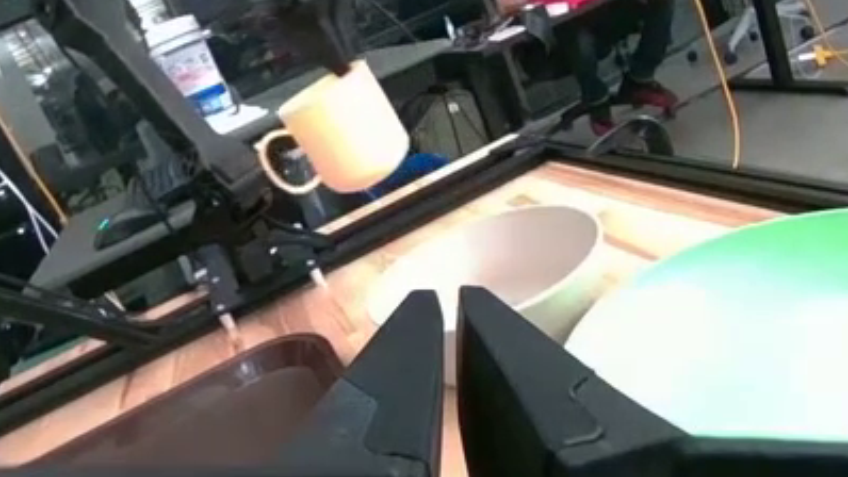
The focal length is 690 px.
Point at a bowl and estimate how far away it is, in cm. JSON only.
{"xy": [503, 265], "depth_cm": 55.6}
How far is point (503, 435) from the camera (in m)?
0.072
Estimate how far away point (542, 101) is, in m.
3.418
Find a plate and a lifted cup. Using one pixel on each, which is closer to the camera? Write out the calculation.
Plate: pixel (836, 324), depth ≈ 38.0 cm
Lifted cup: pixel (337, 126), depth ≈ 57.8 cm
Comparison: 38.0 < 57.8
Closer: plate
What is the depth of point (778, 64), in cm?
308.0
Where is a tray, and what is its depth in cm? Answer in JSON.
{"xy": [194, 414], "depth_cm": 57.9}
